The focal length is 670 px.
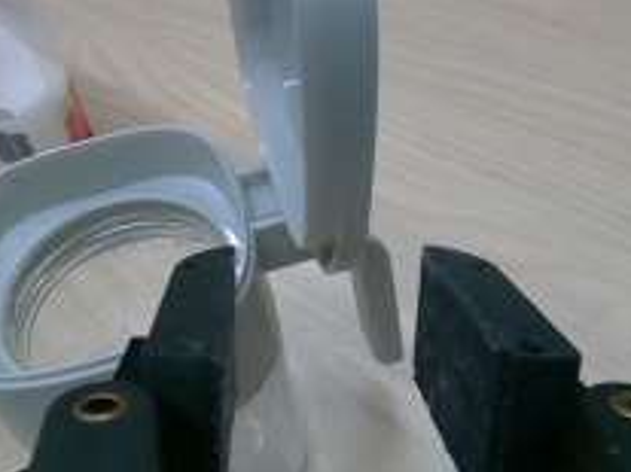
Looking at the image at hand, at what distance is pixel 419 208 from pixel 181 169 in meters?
0.139

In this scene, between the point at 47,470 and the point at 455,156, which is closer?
the point at 47,470

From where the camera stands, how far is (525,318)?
0.081 metres

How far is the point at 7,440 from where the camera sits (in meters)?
0.234

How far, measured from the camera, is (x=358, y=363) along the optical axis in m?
0.243

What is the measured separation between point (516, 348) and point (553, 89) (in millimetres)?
290

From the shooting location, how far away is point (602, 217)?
279 mm

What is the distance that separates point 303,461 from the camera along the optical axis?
216 mm

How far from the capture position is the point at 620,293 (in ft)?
0.832

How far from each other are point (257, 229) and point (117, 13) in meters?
0.342

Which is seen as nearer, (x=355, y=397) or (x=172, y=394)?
(x=172, y=394)

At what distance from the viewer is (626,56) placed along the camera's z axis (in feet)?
1.141

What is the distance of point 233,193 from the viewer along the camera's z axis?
0.523ft

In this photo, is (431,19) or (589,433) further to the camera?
(431,19)

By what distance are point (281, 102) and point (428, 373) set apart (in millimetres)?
83

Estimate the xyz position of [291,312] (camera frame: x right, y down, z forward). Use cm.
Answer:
(-1.0, 3.0, 26.1)

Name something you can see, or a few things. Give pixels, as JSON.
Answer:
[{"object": "jar", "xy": [83, 272]}]

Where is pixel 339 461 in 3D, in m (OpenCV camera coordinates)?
(0.008, 0.075, 0.219)
